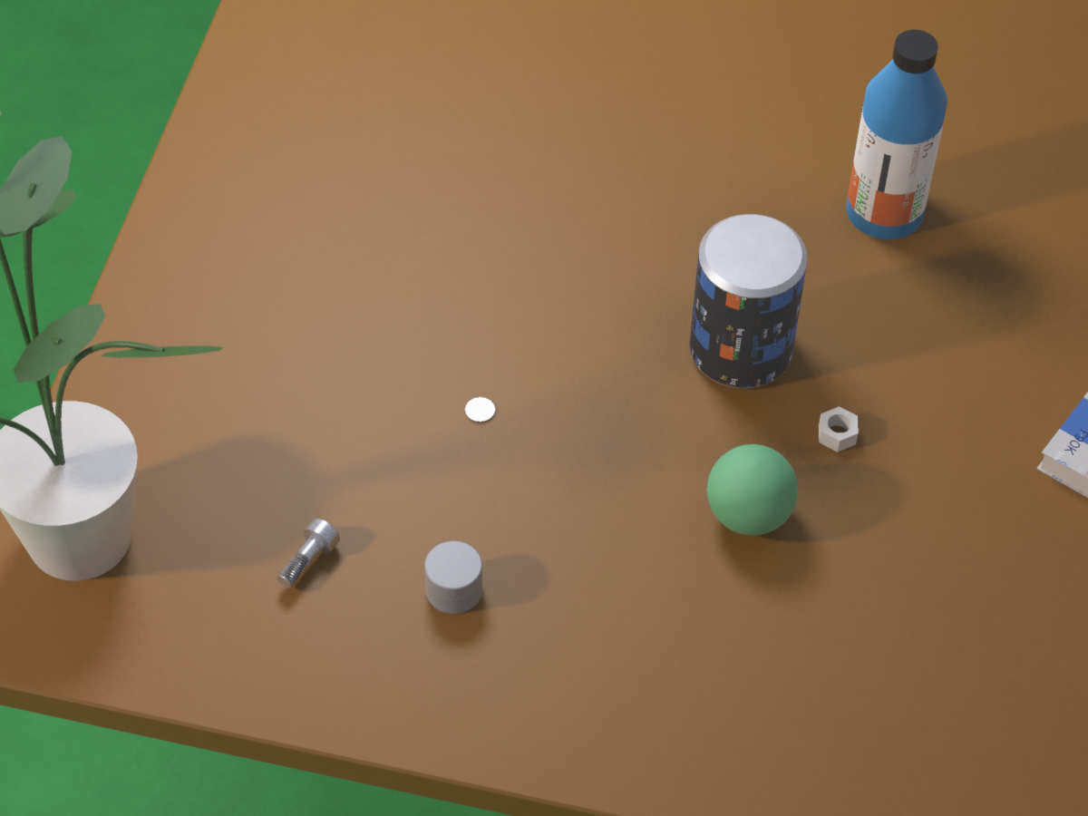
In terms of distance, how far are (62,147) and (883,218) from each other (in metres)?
0.638

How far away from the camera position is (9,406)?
9.424 ft

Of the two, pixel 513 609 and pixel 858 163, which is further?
pixel 858 163

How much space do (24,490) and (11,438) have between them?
0.043 m

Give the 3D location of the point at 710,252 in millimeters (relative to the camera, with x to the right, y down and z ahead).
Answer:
(113, -106, 1668)

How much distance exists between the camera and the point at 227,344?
1.754 metres

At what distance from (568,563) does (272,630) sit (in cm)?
20.3

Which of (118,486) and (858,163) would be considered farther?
(858,163)

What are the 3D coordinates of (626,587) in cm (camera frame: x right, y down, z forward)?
(5.5, 12.0, 163.8)

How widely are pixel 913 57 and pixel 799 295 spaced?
183 mm

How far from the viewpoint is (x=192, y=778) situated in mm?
2588

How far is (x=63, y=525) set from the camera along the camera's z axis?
5.106ft

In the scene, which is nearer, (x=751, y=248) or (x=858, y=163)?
(x=751, y=248)

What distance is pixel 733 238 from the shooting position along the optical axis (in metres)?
1.676

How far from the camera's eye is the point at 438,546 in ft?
5.308

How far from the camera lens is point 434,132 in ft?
6.163

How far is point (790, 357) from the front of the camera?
173.7 cm
